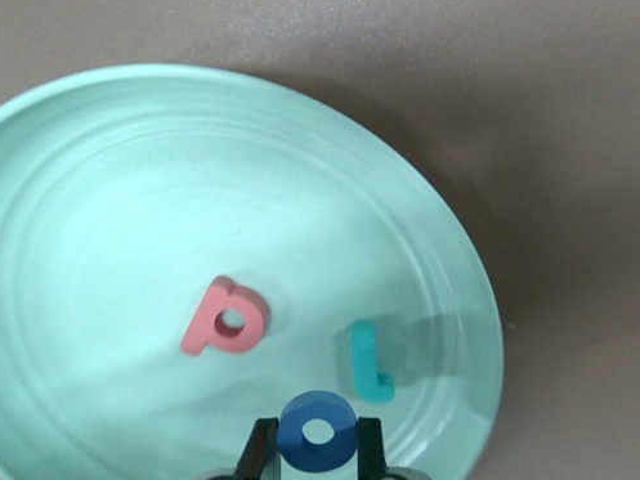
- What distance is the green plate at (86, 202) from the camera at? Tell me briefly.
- Measured from the camera, the green plate at (86, 202) is 172 mm away.
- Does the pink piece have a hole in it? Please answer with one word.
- Yes
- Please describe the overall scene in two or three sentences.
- A pale mint-green plate rests on a plain brownish-grey surface, with a pink letter-shaped piece and a teal hooked piece lying on it. At the bottom of the view, a dark gripper holds a blue ring-shaped piece.
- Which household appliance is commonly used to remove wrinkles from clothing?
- A clothes iron
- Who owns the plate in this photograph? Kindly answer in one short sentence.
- The photograph does not show who owns the plate.
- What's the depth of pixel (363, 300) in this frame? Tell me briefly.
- The camera sees pixel (363, 300) at a depth of 173 mm.
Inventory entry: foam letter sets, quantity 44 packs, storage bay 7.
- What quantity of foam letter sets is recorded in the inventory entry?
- 44 packs
